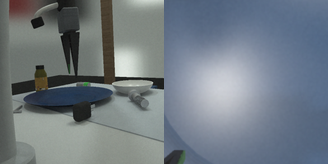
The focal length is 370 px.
For this image, determine the depth of the plate at (x=277, y=56). I need it in cm.
21.8 cm
For this image, determine the depth of the point at (x=298, y=71). I need it in cm.
22.1 cm
For this image, determine the depth of the point at (x=176, y=36). I need it in cm.
21.7 cm
For this image, determine the depth of the point at (x=246, y=30). I need it in cm.
21.4 cm
